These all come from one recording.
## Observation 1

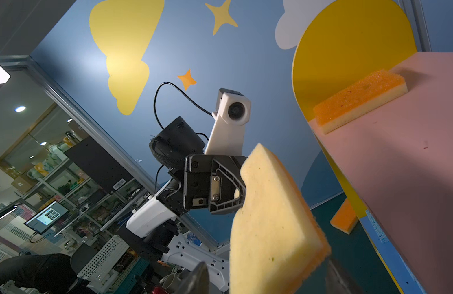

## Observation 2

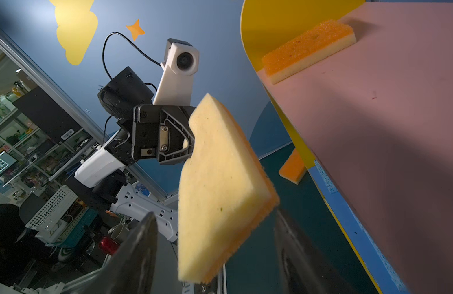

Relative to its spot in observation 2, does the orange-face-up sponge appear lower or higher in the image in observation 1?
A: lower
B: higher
A

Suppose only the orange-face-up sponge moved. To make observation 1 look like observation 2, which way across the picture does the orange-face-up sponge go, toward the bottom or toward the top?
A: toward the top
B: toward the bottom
A

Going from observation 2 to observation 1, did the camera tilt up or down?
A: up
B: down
A

